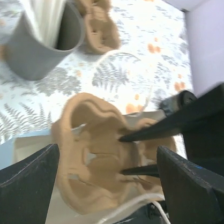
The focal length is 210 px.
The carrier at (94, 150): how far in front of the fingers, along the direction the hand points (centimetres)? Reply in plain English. The carrier at (94, 150): 5.0 cm.
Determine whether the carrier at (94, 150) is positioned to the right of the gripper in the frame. no
